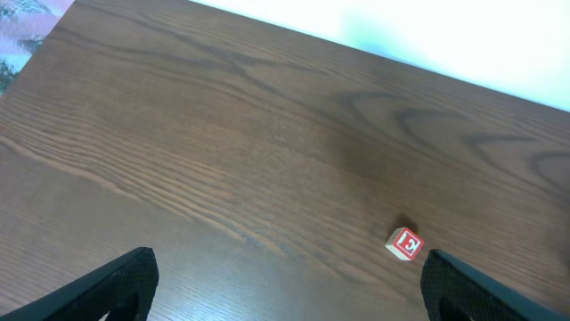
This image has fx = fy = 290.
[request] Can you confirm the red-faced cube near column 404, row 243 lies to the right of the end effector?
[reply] yes
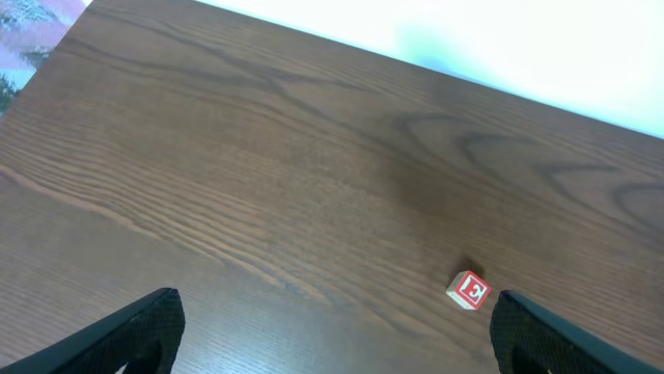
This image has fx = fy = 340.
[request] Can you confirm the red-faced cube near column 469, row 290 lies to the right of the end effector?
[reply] yes
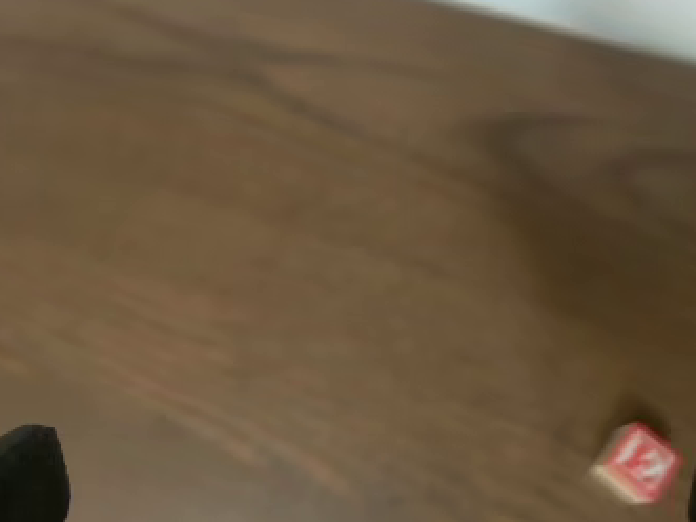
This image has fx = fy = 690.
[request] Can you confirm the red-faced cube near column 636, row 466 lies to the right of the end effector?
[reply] yes
